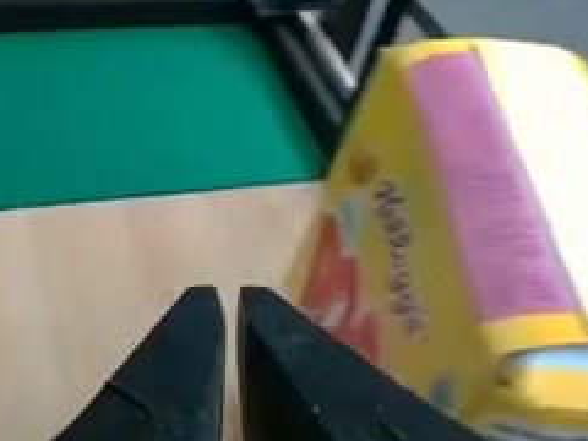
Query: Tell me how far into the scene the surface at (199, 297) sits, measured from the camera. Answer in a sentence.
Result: The image puts the surface at (199, 297) at a depth of 10.0 cm.
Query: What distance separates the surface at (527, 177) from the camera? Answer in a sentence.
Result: The estimated depth of the surface at (527, 177) from the camera is 12.5 cm.
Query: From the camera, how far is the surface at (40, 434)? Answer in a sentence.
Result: From the viewpoint of this photo, the surface at (40, 434) is 20.4 cm away.
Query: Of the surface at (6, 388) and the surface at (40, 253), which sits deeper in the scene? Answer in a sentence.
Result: Given the surface at (6, 388) and the surface at (40, 253), the farther one from the lens is the surface at (40, 253).
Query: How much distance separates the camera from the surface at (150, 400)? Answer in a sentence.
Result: Seen from the camera, the surface at (150, 400) lies at a depth of 7.1 cm.
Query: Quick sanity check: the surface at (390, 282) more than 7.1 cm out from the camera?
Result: Yep.
